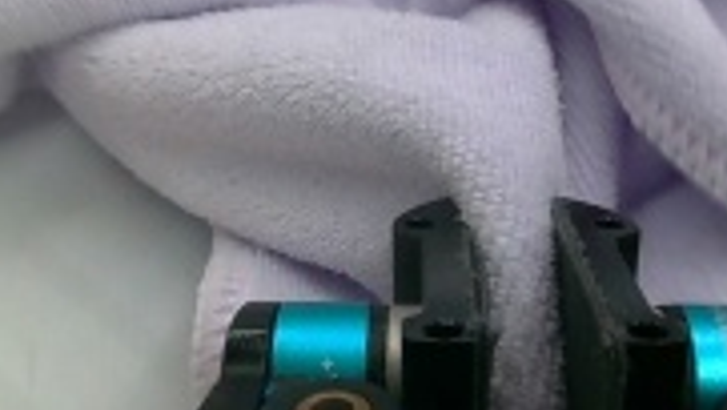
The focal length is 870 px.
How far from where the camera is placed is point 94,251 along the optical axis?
0.15 meters

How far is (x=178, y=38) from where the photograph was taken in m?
0.14

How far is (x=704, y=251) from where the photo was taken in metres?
0.13

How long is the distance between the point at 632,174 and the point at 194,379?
7.7 cm

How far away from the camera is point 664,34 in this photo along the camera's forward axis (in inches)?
4.89

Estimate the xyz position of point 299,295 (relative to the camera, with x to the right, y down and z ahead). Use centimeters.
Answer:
(-0.9, 1.4, 13.3)

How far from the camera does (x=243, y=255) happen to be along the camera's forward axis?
0.14 meters

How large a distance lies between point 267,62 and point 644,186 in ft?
0.21

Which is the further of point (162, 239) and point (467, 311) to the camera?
point (162, 239)

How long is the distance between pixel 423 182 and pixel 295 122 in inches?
0.78

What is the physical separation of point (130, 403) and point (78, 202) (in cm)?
4.1

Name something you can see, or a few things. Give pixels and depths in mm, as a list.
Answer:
- towel (415, 94): 114 mm

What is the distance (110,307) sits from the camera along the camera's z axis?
0.15m

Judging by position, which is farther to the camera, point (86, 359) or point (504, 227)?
point (86, 359)

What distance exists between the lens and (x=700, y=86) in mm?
127

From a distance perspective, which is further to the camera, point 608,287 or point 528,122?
point 528,122

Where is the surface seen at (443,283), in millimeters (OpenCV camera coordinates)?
(8, 8, 87)

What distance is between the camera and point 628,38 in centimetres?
12.6
